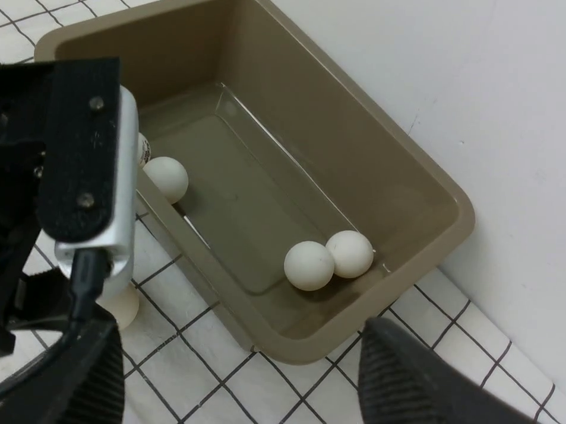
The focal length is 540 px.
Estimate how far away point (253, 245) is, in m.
0.46
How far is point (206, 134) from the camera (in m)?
0.51
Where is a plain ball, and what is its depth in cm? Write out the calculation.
Location: (310, 264)
Opposite edges: (297, 243), (320, 288)
Apparent size = sqrt((320 - 297)^2 + (288 - 243)^2) = 51 px
Actual size: about 3.9 cm
Depth = focal length * actual size / apparent size = 540 * 3.9 / 51 = 41.3 cm
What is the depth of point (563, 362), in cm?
45.1
